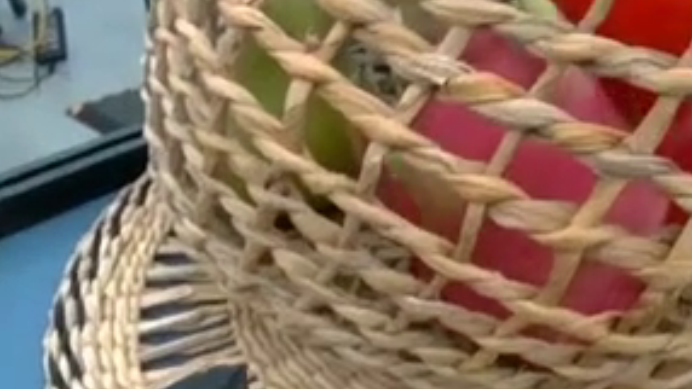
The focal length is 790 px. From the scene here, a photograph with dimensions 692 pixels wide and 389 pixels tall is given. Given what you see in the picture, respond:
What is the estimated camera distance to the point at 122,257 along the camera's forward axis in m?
0.345

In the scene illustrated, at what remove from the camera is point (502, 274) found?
19.1 cm

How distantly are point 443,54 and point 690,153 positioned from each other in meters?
0.060

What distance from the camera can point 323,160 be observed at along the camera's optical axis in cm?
20.9

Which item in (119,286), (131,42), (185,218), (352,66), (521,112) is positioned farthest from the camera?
(131,42)

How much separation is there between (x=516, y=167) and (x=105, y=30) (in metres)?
2.956

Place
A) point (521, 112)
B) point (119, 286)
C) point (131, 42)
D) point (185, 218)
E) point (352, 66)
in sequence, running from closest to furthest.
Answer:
1. point (521, 112)
2. point (352, 66)
3. point (185, 218)
4. point (119, 286)
5. point (131, 42)

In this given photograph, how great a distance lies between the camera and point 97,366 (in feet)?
0.954

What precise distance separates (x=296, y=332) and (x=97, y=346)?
8.2cm

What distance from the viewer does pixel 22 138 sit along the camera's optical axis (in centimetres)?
228.3

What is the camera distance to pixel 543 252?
183mm

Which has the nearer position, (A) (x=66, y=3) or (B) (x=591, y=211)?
(B) (x=591, y=211)

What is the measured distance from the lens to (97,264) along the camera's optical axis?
1.122 ft

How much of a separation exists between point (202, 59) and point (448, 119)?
3.09 inches

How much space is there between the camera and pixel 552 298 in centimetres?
18.3

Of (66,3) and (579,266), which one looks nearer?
(579,266)

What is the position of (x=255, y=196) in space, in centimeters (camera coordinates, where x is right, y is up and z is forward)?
(-2.5, -0.1, 22.9)

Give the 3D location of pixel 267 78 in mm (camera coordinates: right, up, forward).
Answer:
(-20, 31, 221)

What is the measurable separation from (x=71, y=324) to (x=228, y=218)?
0.299ft

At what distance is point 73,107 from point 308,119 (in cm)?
238.6

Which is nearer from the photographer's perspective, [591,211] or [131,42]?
[591,211]

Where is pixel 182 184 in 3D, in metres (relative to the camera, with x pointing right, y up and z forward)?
(-0.055, 0.003, 0.281)

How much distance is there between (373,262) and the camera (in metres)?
0.214
